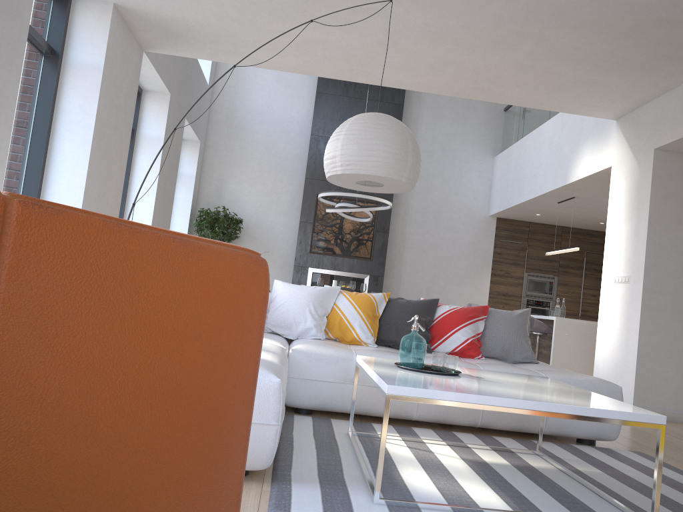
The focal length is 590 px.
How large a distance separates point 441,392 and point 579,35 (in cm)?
358

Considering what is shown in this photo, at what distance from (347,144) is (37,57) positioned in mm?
2993

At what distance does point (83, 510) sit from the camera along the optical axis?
24.1 inches

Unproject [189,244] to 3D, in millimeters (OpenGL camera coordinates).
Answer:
(-190, 15, -741)

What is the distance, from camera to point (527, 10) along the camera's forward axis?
4.32 meters

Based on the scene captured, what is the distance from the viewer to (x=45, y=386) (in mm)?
575

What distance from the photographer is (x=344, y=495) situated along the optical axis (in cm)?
222

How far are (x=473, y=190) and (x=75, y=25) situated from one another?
709cm

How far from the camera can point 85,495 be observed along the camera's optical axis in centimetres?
61

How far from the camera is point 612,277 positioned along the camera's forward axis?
19.7 ft

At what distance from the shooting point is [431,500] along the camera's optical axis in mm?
2284

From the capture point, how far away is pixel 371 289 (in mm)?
9770

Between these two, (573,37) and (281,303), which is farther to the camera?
(573,37)

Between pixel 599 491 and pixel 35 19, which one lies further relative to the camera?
pixel 35 19

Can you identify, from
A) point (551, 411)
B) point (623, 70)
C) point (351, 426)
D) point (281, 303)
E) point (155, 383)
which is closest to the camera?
point (155, 383)

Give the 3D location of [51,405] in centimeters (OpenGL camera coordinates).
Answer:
(-29, -15, -58)

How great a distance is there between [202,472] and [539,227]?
1033 centimetres

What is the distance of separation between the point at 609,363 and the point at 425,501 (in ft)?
14.1

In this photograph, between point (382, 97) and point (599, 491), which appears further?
point (382, 97)

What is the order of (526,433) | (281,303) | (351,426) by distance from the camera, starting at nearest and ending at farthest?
(351,426), (526,433), (281,303)

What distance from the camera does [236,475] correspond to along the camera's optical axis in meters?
0.83

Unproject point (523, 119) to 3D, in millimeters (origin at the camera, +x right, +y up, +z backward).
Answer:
(2922, 2196, -9475)

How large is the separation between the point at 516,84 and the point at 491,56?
0.66 meters
